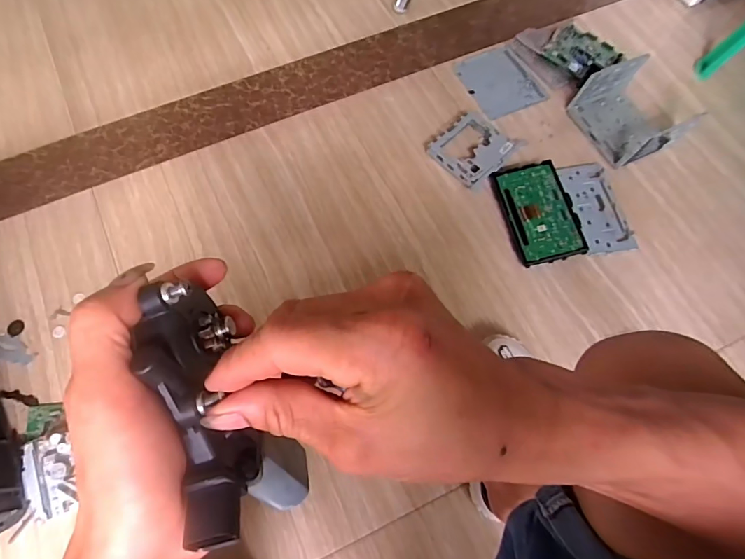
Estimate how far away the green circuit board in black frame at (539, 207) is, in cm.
84.9
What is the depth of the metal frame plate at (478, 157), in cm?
90.9
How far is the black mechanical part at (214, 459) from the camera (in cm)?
19.0
